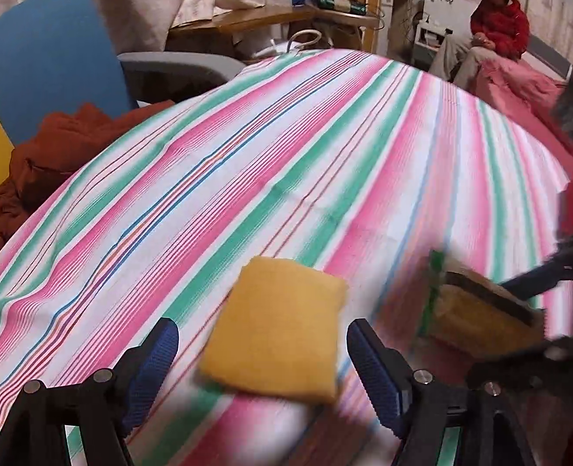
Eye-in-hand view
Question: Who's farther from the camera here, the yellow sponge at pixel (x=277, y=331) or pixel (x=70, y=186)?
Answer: Pixel (x=70, y=186)

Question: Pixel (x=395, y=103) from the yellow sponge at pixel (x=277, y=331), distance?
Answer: 30.5 cm

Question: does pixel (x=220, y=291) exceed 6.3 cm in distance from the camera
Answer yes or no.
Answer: Yes

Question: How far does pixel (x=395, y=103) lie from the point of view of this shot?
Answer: 29.0 cm

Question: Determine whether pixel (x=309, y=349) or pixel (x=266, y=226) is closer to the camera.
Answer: Pixel (x=309, y=349)

